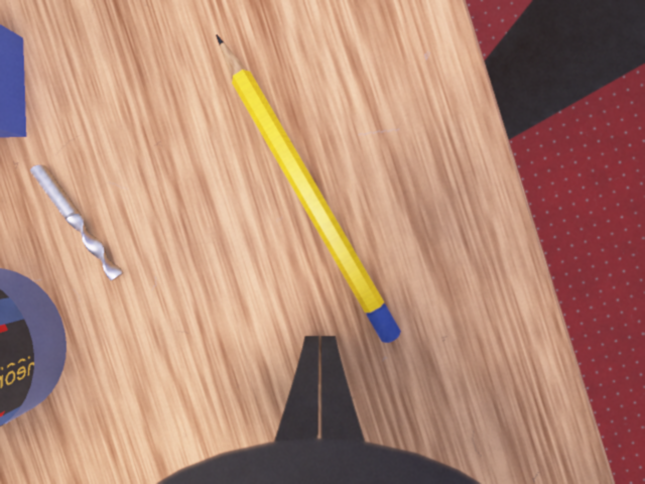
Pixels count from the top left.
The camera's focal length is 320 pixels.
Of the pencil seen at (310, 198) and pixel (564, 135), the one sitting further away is pixel (564, 135).
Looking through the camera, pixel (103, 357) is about 5.7 inches away.
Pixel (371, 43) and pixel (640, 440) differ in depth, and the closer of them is pixel (371, 43).
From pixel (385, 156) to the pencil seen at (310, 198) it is 1.4 inches.
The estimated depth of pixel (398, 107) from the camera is 5.1 inches.
